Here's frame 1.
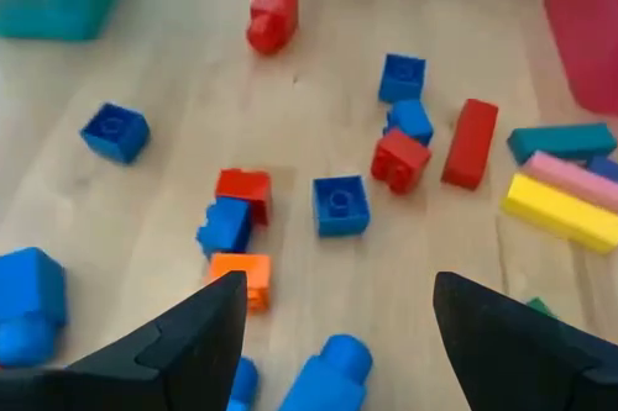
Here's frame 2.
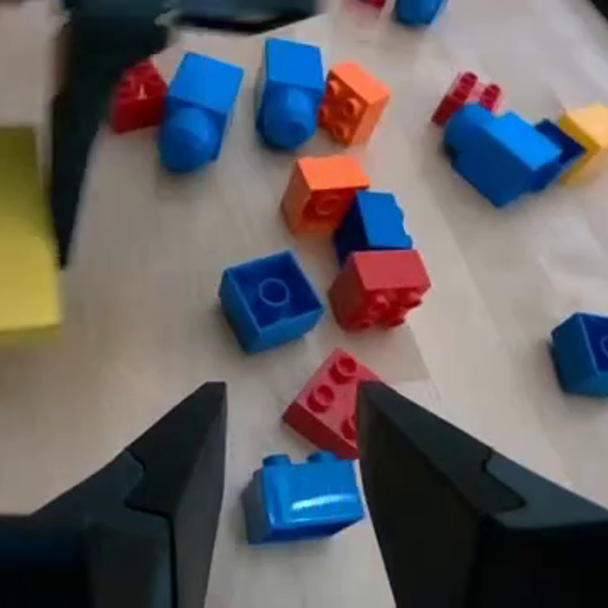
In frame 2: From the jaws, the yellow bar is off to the left as seen in the photo.
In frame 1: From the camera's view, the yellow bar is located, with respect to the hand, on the right.
